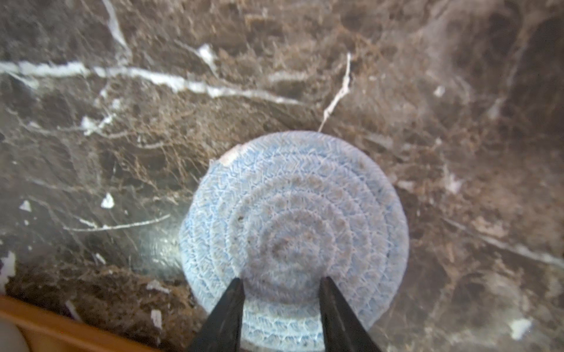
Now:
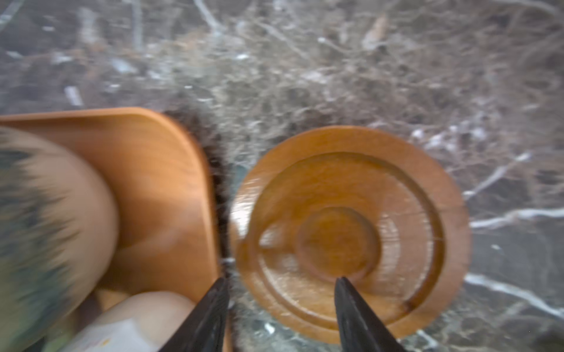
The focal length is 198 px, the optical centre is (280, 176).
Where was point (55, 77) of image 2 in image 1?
[142, 296]
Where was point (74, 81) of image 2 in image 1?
[163, 308]
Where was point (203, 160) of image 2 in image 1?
out of view
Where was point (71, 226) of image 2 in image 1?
out of view
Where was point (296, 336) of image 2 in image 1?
out of view
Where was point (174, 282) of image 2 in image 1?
out of view
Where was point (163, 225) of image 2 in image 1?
out of view
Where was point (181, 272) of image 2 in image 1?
out of view
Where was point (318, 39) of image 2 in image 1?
out of view
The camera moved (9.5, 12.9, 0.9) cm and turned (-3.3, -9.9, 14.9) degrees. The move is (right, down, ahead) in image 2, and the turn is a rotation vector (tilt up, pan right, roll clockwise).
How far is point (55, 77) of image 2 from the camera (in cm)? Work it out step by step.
Match in image 1: (142, 296)
Lens distortion: small, but non-square pixels can throw off triangulation
Depth ~ 11.9 cm
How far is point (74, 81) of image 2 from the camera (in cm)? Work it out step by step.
Match in image 1: (163, 308)
Lens distortion: small, but non-square pixels can throw off triangulation
Depth ~ 11.7 cm
